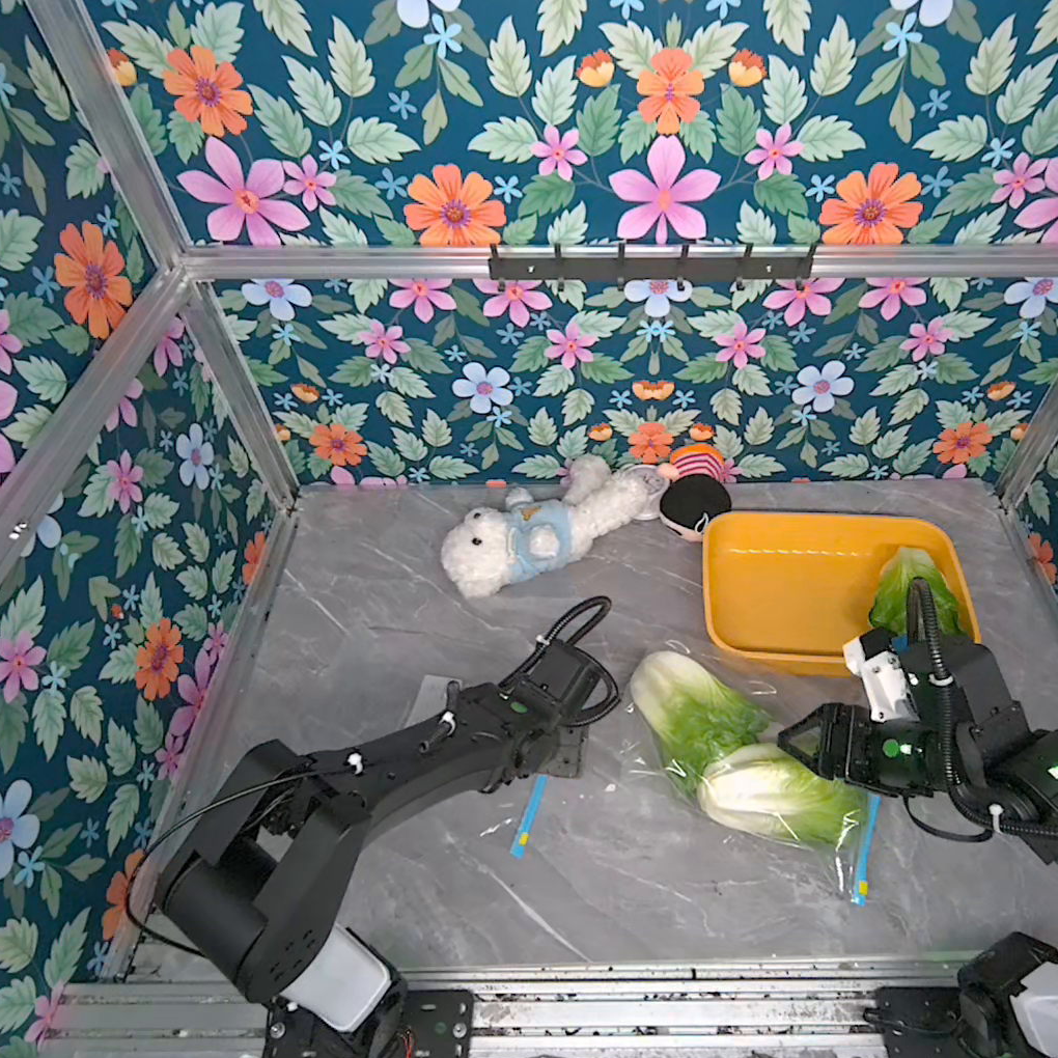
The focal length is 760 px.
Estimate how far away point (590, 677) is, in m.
0.744
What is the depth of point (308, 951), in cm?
46.5
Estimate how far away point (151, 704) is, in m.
0.934
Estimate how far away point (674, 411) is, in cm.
115.4
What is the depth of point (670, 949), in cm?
81.0
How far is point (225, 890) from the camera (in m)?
0.454
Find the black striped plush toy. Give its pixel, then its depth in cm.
(695, 490), 113.4 cm
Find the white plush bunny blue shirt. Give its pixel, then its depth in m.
(483, 551), 1.040 m
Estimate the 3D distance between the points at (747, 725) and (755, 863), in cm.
15.7
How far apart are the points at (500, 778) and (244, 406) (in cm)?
76.1
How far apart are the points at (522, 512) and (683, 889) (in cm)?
53.2
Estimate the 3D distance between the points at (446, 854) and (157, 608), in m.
0.477
